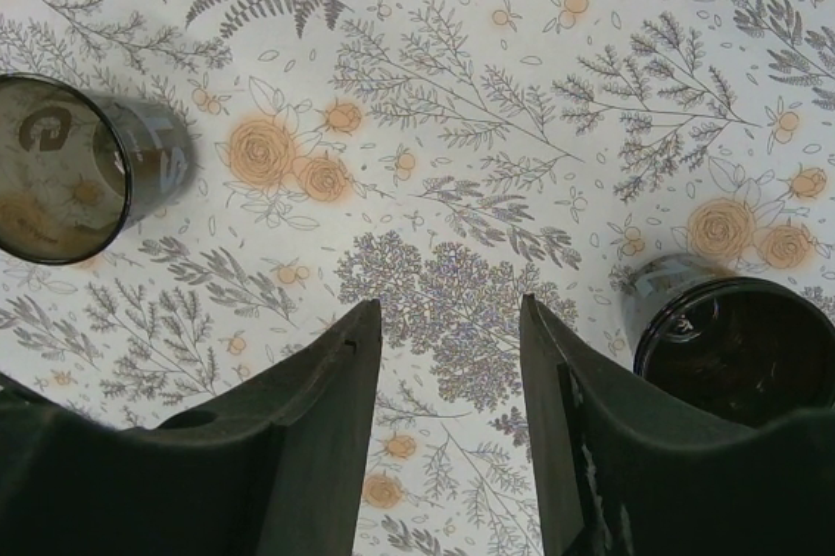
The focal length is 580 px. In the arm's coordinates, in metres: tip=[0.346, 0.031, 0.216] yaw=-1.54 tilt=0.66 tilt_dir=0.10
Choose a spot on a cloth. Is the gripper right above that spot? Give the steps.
Cloth: pixel (451, 312)
Spot straight below the gripper: (472, 198)
Offset right in the picture: about -0.012 m
Offset up in the picture: about -0.074 m
Picture right, in the arm's axes = (cos(yaw), sin(yaw)) = (cos(-1.54), sin(-1.54)) = (0.031, -1.000)
Picture up, in the arm's axes = (-sin(yaw), cos(yaw)) = (1.000, 0.031)
Move = offset right * picture right + offset up * picture up = -0.012 * (0.031, -1.000) + (-0.074) * (1.000, 0.031) = (-0.074, 0.010) m
New position = tip + move = (0.346, 0.031) + (-0.074, 0.010) = (0.272, 0.041) m
Length of the move = sqrt((-0.074)^2 + 0.010^2) = 0.075 m
Lined up (within 0.02 m)? 0.075 >= 0.02, so no
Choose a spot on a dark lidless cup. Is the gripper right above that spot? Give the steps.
Dark lidless cup: pixel (738, 353)
Spot straight below the gripper: (472, 198)
Offset right in the picture: about 0.151 m
Offset up in the picture: about -0.081 m
Picture right, in the arm's axes = (cos(yaw), sin(yaw)) = (cos(-1.54), sin(-1.54)) = (0.031, -1.000)
Picture up, in the arm's axes = (-sin(yaw), cos(yaw)) = (1.000, 0.031)
Move = offset right * picture right + offset up * picture up = 0.151 * (0.031, -1.000) + (-0.081) * (1.000, 0.031) = (-0.076, -0.154) m
New position = tip + move = (0.346, 0.031) + (-0.076, -0.154) = (0.270, -0.123) m
Length of the move = sqrt((-0.076)^2 + (-0.154)^2) = 0.172 m
Lined up (within 0.02 m)? 0.172 >= 0.02, so no
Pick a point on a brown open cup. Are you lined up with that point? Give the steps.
Brown open cup: pixel (56, 168)
Spot straight below the gripper: (472, 198)
Offset right in the picture: about -0.237 m
Offset up in the picture: about 0.019 m
Picture right, in the arm's axes = (cos(yaw), sin(yaw)) = (cos(-1.54), sin(-1.54)) = (0.031, -1.000)
Picture up, in the arm's axes = (-sin(yaw), cos(yaw)) = (1.000, 0.031)
Move = offset right * picture right + offset up * picture up = -0.237 * (0.031, -1.000) + 0.019 * (1.000, 0.031) = (0.012, 0.238) m
New position = tip + move = (0.346, 0.031) + (0.012, 0.238) = (0.358, 0.269) m
Length of the move = sqrt(0.012^2 + 0.238^2) = 0.238 m
Lined up (within 0.02 m)? 0.238 >= 0.02, so no
